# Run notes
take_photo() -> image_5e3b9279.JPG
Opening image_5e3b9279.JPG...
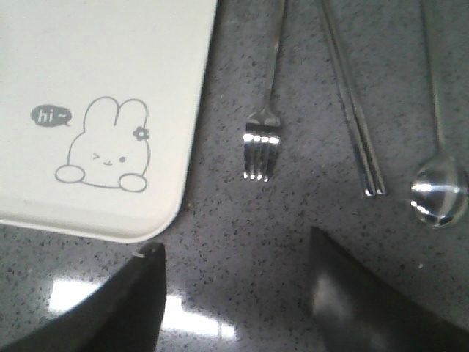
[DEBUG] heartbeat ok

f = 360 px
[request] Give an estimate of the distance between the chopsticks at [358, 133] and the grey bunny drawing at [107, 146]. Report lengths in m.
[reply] 0.181
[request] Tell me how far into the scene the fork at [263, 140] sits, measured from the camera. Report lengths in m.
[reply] 0.260
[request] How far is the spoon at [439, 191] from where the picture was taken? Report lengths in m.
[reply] 0.243
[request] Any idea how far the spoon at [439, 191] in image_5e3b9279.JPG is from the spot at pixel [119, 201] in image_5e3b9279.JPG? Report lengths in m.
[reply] 0.218
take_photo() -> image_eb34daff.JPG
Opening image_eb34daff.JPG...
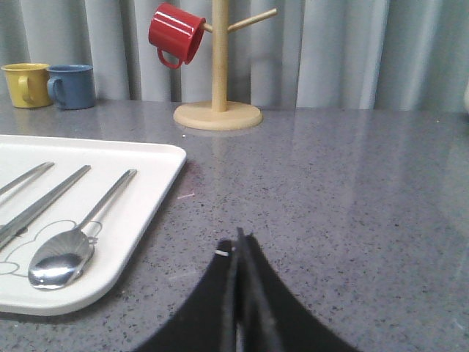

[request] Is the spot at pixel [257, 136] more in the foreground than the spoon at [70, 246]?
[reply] no
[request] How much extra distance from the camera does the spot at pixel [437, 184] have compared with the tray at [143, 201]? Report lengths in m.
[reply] 0.053
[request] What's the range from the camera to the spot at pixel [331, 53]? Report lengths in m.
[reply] 0.644
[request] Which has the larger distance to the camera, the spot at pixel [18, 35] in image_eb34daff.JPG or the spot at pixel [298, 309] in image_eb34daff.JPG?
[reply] spot at pixel [18, 35] in image_eb34daff.JPG
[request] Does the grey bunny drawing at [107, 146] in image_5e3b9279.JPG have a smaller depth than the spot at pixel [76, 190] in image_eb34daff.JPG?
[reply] yes
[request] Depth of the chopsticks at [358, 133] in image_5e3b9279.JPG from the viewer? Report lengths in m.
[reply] 0.257
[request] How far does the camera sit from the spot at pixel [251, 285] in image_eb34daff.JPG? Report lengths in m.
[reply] 0.084
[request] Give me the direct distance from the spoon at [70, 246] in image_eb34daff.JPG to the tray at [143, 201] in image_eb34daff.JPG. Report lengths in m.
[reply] 0.089
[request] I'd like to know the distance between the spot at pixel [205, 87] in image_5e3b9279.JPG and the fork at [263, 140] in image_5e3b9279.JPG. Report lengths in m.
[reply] 0.062
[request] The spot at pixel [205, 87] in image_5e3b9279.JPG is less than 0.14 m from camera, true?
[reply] no
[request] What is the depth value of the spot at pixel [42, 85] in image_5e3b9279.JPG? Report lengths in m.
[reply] 0.281
